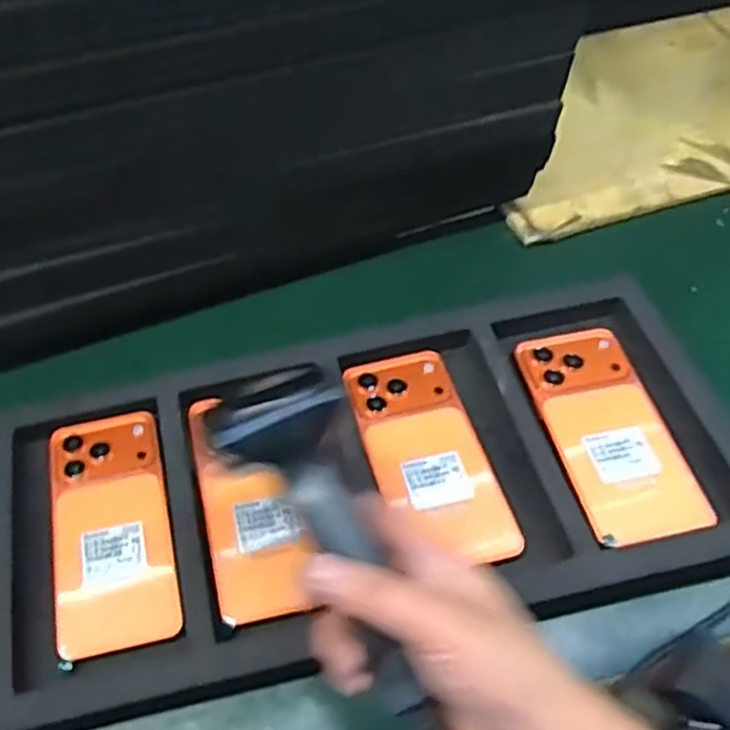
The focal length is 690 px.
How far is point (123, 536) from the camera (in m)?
0.446
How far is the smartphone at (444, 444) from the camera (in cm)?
46.3
